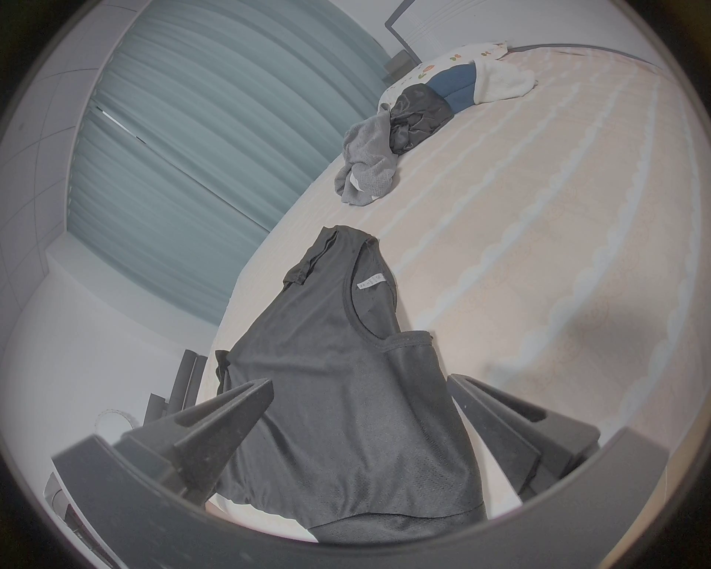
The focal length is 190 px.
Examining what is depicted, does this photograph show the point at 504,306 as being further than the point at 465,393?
Yes

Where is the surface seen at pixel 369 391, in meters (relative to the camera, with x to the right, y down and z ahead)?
(0.013, 0.097, 0.162)

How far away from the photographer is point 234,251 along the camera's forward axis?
164.3 cm

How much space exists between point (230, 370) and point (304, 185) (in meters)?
1.416

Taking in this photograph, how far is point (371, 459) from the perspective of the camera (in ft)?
0.403

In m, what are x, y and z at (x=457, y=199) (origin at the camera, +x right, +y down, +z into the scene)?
(0.125, -0.105, 0.205)

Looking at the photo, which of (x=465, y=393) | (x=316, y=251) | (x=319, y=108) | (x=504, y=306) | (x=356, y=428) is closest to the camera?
(x=465, y=393)

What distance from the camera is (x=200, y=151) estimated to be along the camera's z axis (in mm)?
1026

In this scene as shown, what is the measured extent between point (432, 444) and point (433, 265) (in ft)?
0.512

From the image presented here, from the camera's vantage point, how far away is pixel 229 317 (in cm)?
86.4

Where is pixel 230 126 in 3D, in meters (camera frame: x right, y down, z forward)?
(-0.909, -1.151, 0.987)

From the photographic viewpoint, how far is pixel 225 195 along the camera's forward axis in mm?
1309

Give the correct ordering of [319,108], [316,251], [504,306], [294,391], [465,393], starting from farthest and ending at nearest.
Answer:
[319,108], [316,251], [294,391], [504,306], [465,393]

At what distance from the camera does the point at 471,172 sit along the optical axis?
20.6 cm

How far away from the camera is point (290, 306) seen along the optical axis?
369 millimetres

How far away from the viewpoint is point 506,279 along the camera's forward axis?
12.8 cm

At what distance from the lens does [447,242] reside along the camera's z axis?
0.189 metres

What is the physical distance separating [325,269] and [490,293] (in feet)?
0.865

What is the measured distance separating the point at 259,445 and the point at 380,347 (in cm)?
25.6

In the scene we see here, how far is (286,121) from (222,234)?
3.624 ft

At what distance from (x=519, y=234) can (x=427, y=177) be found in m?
0.188

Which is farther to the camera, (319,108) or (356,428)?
(319,108)

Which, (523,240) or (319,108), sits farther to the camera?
(319,108)
